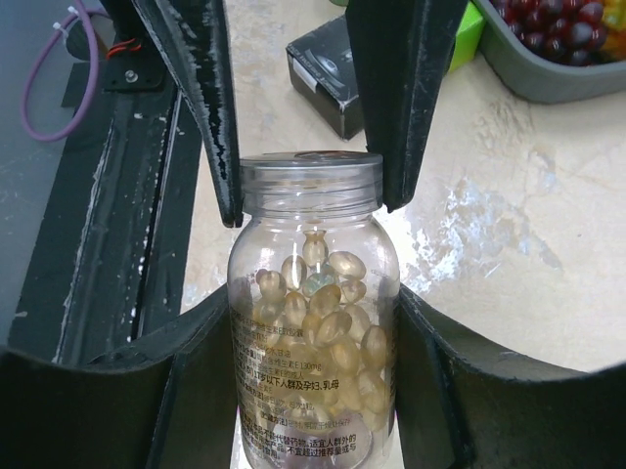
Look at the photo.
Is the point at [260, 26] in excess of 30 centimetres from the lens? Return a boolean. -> true
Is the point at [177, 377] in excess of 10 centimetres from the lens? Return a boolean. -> false
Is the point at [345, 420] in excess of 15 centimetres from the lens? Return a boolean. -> false
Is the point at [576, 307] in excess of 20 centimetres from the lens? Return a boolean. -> true
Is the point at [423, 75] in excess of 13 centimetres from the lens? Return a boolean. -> false
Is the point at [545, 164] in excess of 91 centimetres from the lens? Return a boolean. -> false
